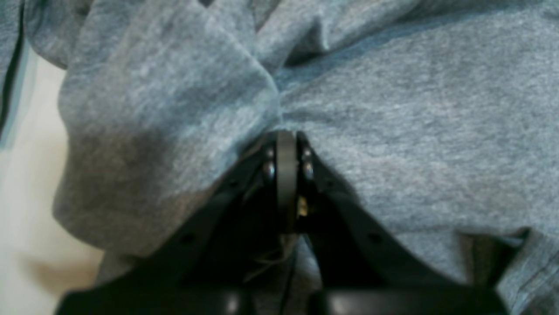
distance camera to the point at (354, 104): 13.5 cm
distance camera to the point at (398, 34): 14.0 cm
distance camera to the point at (516, 54): 13.6 cm
distance camera to the point at (444, 207): 12.8 cm
distance camera to the point at (401, 120): 13.6 cm
distance camera to the point at (344, 50): 14.0 cm
the point at (345, 30) observed depth: 13.0 cm
spatial distance the point at (344, 50) to the point at (444, 207): 10.5 cm
